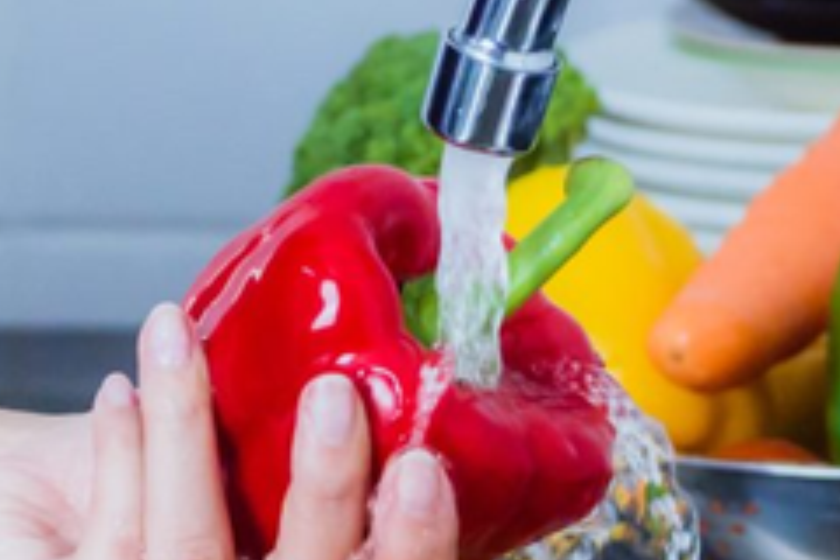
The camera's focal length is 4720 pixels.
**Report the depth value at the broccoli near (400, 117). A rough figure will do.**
146 centimetres

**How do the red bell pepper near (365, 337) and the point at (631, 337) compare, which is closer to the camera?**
the red bell pepper near (365, 337)

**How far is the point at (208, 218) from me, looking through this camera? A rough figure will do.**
175 centimetres

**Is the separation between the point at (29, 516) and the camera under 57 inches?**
yes

